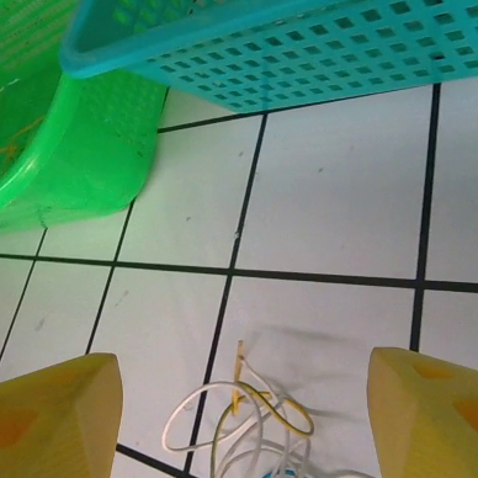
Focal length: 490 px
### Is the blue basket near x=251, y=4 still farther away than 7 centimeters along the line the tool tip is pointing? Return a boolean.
True

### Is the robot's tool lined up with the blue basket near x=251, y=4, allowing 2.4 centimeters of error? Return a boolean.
False

